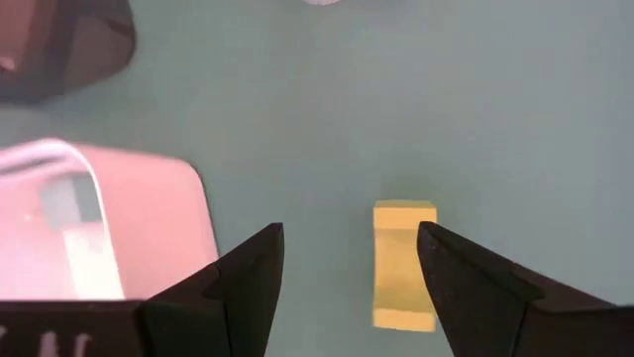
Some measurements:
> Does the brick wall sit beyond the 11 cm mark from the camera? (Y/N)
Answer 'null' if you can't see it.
null
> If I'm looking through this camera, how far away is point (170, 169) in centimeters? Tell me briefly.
18.3 cm, roughly.
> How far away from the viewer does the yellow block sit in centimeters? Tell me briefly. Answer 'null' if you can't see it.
Roughly 15.9 cm from the viewpoint.
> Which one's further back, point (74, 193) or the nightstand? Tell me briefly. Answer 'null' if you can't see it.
null
